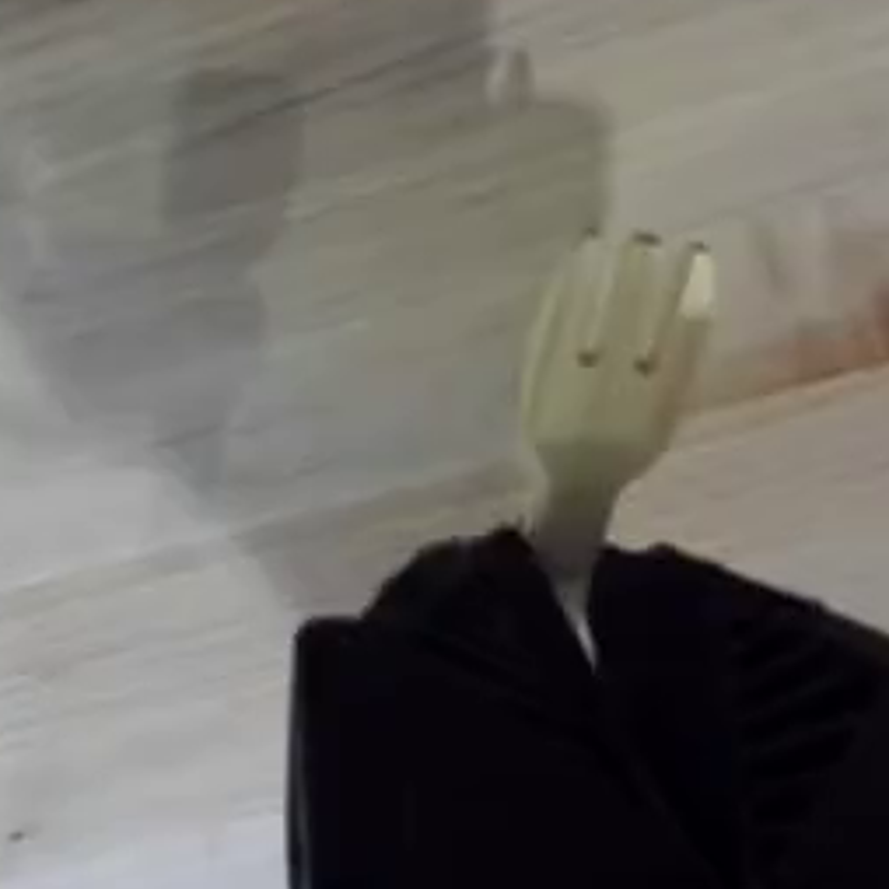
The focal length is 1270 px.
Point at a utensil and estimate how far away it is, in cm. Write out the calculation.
Location: (614, 365)
Opposite edges: (518, 381), (675, 428)
Size in the image = sqrt((675 - 518)^2 + (428 - 381)^2) = 164 px
True size: about 2.5 cm
Depth = focal length * true size / size in the image = 1270 * 2.5 / 164 = 19.4 cm
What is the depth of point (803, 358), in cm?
29.3
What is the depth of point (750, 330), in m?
0.287
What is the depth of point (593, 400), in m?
0.191
